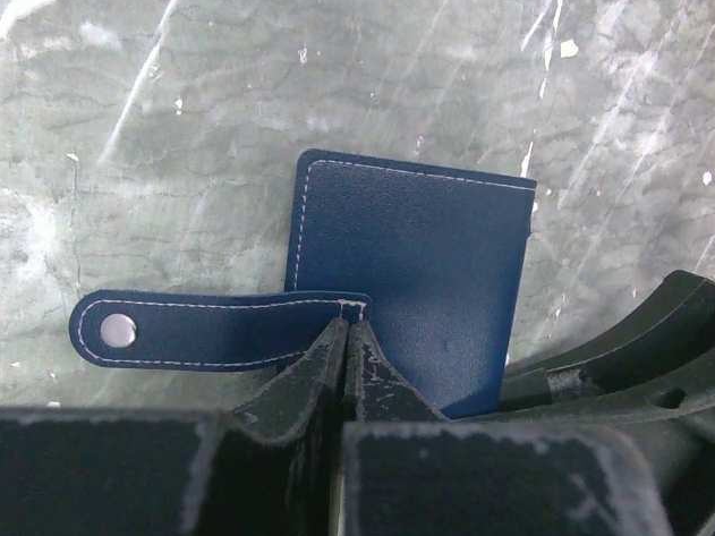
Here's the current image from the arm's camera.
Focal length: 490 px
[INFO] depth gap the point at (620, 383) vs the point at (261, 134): 3.0 centimeters.
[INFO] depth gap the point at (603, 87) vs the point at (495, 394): 2.9 centimeters.
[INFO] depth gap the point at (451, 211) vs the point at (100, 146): 2.2 centimeters.
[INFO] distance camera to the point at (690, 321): 17.1 centimeters.
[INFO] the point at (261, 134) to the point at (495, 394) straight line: 11.3 centimeters.
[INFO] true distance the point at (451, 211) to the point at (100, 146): 9.9 centimeters.
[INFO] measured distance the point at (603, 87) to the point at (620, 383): 11.6 centimeters.
